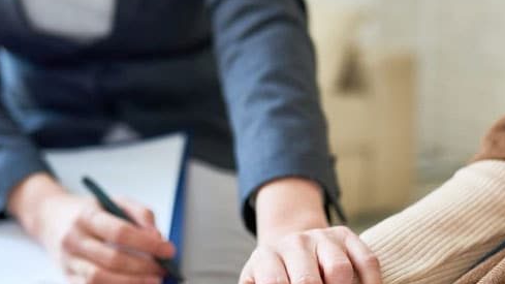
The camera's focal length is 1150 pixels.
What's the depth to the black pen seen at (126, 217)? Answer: Approx. 100.4 cm
